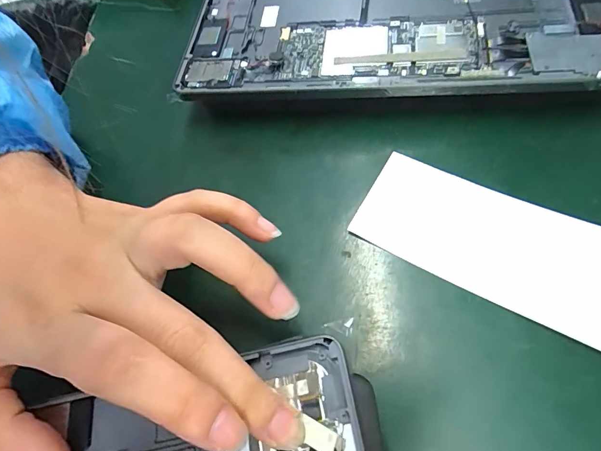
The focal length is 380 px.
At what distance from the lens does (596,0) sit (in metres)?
0.206

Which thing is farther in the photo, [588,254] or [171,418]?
[588,254]

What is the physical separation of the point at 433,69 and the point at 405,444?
0.187 m

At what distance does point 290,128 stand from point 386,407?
0.158 m

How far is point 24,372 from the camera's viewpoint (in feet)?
0.531

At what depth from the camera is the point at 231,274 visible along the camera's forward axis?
14.3 centimetres

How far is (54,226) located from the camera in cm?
16.8

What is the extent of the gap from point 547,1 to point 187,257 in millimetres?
252

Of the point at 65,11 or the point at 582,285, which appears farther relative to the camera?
the point at 65,11

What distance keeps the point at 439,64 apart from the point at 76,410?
239 mm

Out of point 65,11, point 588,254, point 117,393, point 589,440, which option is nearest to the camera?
point 117,393

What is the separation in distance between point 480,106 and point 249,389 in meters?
0.181

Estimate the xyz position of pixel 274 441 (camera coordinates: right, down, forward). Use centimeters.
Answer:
(-0.9, 7.6, 14.2)

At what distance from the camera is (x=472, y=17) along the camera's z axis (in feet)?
0.700

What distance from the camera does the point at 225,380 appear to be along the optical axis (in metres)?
0.135

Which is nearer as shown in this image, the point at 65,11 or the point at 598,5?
the point at 598,5

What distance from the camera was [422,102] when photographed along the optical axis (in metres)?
0.207

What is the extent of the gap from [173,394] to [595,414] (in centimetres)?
15.8

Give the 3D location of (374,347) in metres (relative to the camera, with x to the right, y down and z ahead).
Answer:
(0.035, 0.056, 0.179)

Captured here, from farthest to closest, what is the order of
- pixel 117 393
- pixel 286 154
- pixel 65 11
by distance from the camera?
pixel 65 11
pixel 286 154
pixel 117 393

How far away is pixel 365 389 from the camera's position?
0.155m

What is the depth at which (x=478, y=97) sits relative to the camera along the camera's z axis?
19.6 centimetres

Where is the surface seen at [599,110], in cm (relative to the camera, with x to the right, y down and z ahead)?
(15.5, -6.0, 18.5)
